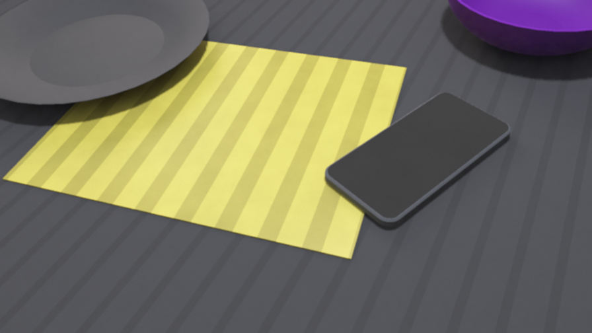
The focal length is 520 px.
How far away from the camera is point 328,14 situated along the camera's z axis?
1.923 feet

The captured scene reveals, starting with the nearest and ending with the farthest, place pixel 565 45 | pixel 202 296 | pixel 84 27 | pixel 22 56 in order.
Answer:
1. pixel 202 296
2. pixel 565 45
3. pixel 22 56
4. pixel 84 27

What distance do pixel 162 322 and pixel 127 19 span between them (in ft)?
1.275

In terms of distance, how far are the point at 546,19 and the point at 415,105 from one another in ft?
0.666

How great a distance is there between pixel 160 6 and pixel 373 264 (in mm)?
405

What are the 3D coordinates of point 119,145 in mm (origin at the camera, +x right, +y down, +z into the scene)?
(-150, -18, 446)

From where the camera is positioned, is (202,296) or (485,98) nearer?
(202,296)

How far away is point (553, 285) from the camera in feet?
1.087

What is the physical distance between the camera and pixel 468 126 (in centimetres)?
42.7

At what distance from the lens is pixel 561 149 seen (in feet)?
1.366

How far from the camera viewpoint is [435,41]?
0.536 meters

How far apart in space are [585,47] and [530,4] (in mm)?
126

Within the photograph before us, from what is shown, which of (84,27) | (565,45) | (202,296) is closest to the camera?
(202,296)

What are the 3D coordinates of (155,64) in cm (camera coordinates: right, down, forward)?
(-13.9, -10.1, 51.5)

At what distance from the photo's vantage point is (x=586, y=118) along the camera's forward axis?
17.37 inches

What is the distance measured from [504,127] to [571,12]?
0.215 meters

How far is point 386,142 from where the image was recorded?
419 mm

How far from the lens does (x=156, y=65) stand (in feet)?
1.682

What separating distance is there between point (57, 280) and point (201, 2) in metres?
0.342

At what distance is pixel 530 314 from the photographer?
12.52 inches

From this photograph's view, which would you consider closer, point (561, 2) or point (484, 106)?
point (484, 106)

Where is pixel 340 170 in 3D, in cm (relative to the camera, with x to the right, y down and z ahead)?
(3.4, 0.3, 39.9)
